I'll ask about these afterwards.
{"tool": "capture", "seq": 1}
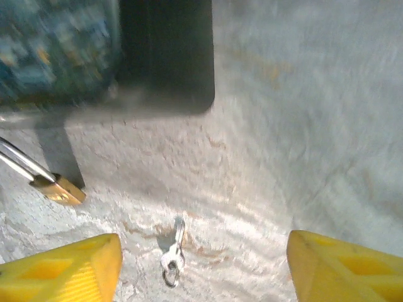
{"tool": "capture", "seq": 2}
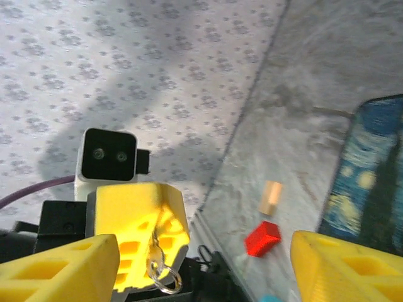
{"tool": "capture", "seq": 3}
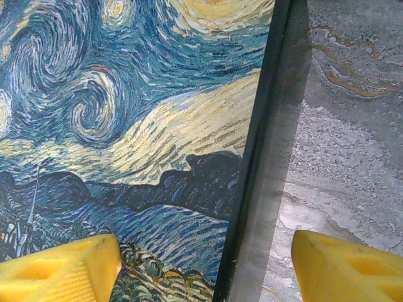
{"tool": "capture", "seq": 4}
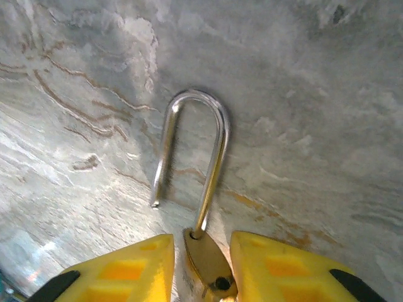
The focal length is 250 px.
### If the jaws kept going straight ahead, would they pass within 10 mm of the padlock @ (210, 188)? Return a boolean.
False

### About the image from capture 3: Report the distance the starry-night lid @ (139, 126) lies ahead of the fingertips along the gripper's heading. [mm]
Approximately 29 mm.

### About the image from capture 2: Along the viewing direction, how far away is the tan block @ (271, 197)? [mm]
Roughly 433 mm from the viewpoint.

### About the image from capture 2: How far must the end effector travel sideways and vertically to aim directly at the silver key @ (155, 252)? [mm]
Shift it 24 mm left and 26 mm down.

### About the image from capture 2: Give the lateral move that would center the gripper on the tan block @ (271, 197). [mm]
It comes to 121 mm right.

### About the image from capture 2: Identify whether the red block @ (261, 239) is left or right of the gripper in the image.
Looks like right.

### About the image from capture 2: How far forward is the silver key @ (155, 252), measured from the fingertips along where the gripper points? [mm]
20 mm.

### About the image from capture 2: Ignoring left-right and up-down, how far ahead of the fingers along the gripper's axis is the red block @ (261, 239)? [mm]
About 223 mm, forward only.

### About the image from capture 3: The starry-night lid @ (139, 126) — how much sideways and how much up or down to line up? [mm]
28 mm left and 37 mm up, roughly.

